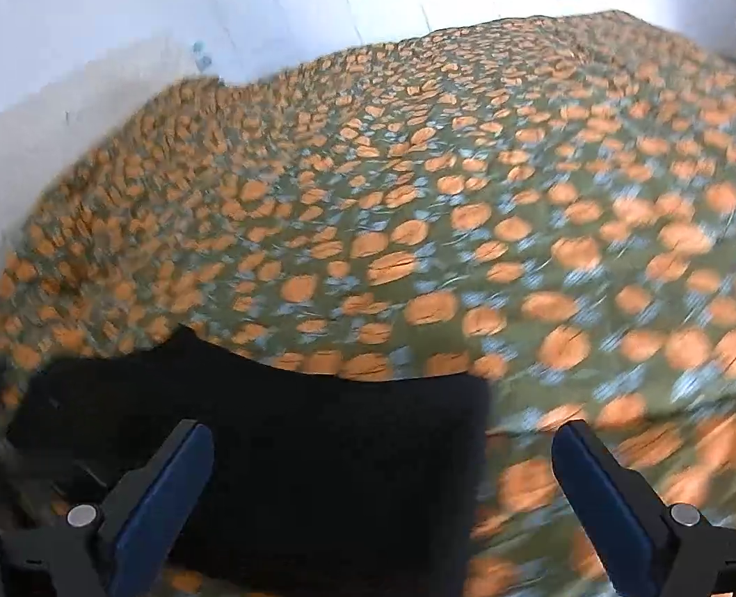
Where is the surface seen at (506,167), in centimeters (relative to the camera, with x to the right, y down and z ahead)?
(18.1, -17.2, 52.3)

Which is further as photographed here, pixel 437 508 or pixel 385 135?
pixel 385 135

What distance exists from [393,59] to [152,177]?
85.7cm

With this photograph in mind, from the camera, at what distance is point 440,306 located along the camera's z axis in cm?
38.3

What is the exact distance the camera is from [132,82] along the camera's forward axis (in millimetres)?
1324

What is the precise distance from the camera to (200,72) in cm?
175.3

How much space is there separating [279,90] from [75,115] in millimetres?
759

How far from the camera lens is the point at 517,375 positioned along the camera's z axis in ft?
0.98

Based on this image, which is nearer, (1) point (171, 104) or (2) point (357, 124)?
(2) point (357, 124)

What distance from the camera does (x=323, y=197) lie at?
63.6 cm

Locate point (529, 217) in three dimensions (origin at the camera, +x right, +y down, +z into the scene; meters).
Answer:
(0.174, -0.088, 0.434)

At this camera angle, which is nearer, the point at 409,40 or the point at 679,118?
the point at 679,118

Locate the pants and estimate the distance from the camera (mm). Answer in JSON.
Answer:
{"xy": [305, 452], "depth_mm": 307}

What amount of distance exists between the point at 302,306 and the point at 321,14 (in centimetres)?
220.1

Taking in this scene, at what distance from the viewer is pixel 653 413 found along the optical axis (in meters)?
0.24

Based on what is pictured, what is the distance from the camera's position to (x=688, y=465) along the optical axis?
0.19 metres

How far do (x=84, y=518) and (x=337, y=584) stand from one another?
0.629 ft

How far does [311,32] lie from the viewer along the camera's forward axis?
6.818 feet
